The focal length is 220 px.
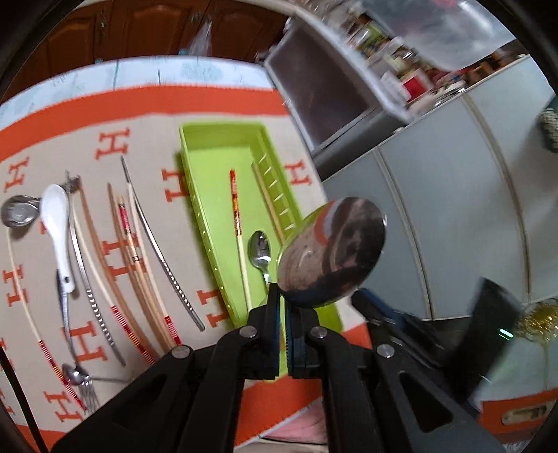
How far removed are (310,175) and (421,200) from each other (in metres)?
0.368

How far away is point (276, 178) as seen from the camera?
272mm

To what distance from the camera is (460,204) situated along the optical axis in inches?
15.52

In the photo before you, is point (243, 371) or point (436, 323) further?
point (436, 323)

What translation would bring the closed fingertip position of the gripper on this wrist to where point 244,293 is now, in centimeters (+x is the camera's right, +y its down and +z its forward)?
(-3.8, 3.1, 10.9)

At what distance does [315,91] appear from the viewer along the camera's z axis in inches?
24.86

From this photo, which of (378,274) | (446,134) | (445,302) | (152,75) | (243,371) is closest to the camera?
(243,371)

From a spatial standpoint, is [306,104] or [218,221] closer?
[218,221]

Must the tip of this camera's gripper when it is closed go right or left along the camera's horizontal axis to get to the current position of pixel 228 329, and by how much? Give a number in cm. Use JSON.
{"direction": "left", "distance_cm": 5.4}

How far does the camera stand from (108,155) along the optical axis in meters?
0.191

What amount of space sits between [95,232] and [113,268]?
1.78 inches

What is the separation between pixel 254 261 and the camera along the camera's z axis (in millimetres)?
249

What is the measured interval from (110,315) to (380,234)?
0.785 ft

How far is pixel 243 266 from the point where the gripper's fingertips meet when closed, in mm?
121

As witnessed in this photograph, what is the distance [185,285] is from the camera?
210 mm

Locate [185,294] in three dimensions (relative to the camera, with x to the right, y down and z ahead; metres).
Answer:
(-0.098, 0.062, 0.207)

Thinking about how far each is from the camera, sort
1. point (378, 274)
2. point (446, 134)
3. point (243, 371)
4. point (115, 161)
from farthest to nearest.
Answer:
1. point (378, 274)
2. point (446, 134)
3. point (115, 161)
4. point (243, 371)

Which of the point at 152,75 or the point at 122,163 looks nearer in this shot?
the point at 122,163

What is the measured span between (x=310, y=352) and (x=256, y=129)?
11.07 inches

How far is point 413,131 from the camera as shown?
44.3 centimetres

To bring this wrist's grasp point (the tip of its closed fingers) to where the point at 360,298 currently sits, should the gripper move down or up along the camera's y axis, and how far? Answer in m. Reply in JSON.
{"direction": "down", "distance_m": 0.025}

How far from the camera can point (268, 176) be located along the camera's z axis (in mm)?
282

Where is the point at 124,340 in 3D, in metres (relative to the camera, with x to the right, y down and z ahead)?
(-0.157, 0.107, 0.158)

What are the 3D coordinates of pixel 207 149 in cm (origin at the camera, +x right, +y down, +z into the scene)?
(-9.5, -11.8, 26.4)

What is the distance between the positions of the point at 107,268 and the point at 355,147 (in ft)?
2.364

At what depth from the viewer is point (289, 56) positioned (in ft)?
2.148

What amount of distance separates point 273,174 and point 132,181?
180mm
